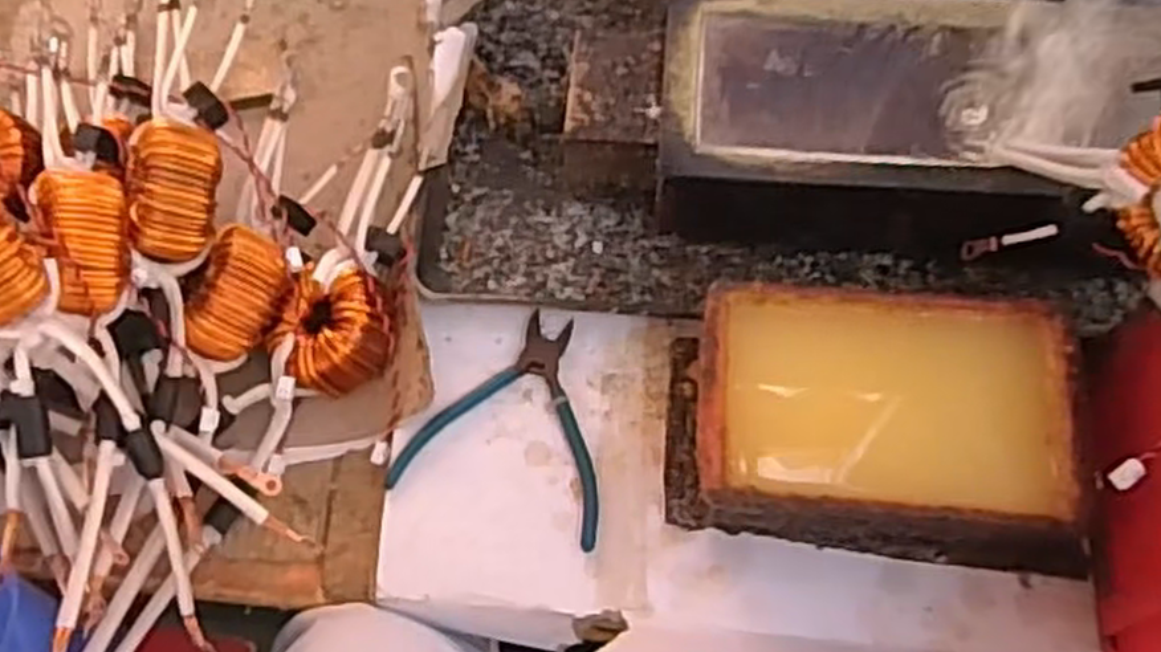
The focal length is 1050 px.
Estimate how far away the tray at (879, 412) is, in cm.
58.8
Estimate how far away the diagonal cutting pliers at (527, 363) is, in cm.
63.2
